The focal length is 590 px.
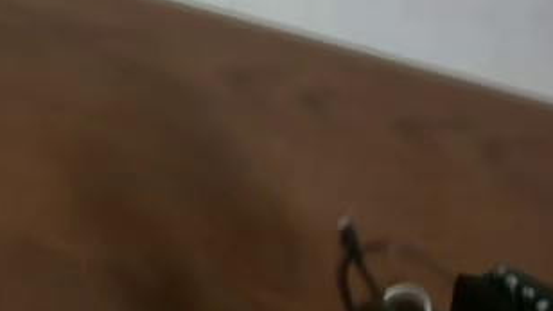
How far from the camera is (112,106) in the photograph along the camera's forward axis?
0.596m

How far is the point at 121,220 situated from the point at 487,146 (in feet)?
1.353

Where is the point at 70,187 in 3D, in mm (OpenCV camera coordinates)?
(-193, 31, 532)

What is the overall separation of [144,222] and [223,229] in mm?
73

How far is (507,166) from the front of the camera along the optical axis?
0.678 meters

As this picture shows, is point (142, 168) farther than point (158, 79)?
No

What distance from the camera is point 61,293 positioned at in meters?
0.478

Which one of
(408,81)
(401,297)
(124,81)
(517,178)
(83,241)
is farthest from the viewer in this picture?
(408,81)

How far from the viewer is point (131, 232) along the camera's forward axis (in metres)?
0.524

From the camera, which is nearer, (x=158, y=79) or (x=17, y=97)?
(x=17, y=97)

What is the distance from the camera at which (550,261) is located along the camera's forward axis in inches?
24.26

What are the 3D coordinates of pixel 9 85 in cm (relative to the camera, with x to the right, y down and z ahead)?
(-28.1, -7.3, 58.1)

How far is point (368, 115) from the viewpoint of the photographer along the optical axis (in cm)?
67.3

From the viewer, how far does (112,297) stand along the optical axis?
488 mm

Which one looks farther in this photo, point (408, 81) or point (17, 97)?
point (408, 81)

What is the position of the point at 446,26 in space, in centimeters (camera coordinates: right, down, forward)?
(19.2, -15.0, 68.9)

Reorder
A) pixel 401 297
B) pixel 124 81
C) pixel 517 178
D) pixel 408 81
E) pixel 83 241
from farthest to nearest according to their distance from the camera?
pixel 408 81 > pixel 517 178 > pixel 124 81 > pixel 401 297 > pixel 83 241

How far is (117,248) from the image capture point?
51.2 centimetres

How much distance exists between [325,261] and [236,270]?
85mm

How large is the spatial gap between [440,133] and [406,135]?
4.2 cm

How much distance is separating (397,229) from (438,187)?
2.98 inches

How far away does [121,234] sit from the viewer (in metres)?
0.520

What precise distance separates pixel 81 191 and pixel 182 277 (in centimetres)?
12.4
